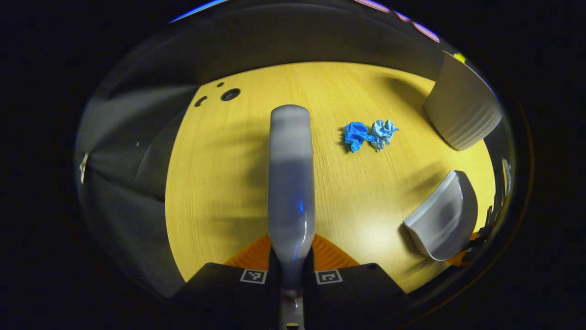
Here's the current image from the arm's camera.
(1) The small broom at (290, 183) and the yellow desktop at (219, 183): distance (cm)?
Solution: 16.0cm.
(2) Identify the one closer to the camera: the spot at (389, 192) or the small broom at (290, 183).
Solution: The small broom at (290, 183).
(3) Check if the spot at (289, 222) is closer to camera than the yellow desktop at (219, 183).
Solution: Yes.
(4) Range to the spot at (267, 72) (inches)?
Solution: 12.9in.
